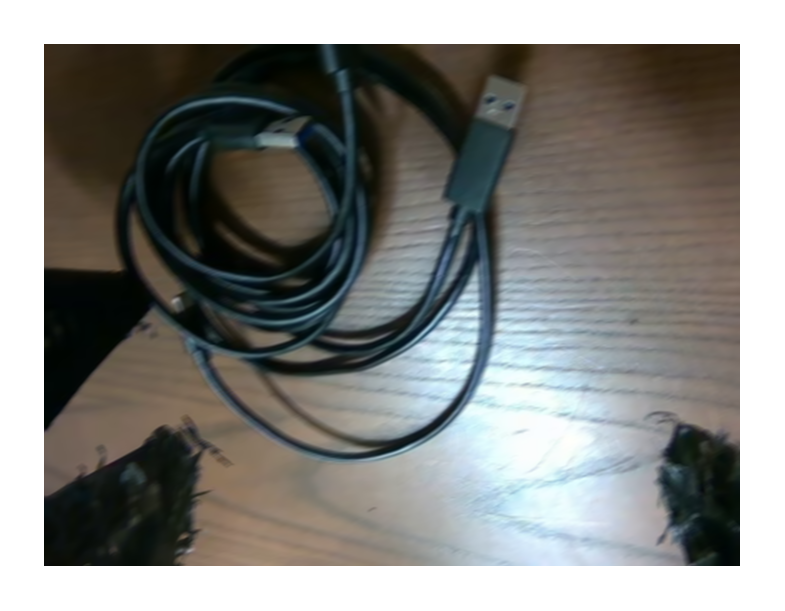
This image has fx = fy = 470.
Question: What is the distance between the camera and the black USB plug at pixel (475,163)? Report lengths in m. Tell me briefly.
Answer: Its depth is about 0.142 meters.

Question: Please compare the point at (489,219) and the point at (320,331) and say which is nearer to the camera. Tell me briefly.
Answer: The point at (489,219) is closer.

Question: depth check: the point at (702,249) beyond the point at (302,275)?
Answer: no

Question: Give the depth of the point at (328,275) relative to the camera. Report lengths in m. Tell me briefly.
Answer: 0.175 meters or so.

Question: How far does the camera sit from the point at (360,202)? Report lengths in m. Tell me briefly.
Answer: It's about 0.167 meters away.

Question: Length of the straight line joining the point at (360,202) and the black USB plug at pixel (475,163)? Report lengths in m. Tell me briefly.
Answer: Approximately 0.044 meters.

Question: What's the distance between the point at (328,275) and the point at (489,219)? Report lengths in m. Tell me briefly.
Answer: That's roughly 0.062 meters.

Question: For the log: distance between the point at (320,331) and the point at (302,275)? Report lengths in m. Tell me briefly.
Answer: Approximately 0.027 meters.

